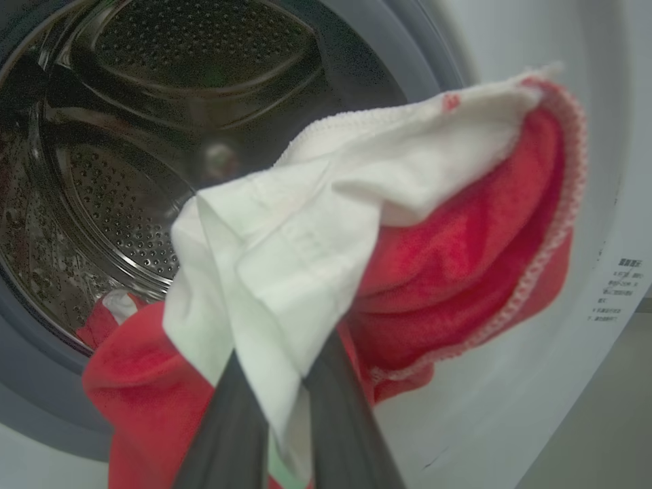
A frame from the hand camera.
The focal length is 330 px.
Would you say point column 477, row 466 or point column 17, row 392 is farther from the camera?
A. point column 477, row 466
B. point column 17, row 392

A.

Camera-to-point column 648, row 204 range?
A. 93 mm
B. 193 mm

B.

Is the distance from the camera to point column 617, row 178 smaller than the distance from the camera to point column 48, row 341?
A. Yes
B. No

A.

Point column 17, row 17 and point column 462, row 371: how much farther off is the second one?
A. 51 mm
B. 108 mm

B.

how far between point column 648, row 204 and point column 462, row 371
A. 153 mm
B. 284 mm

A.

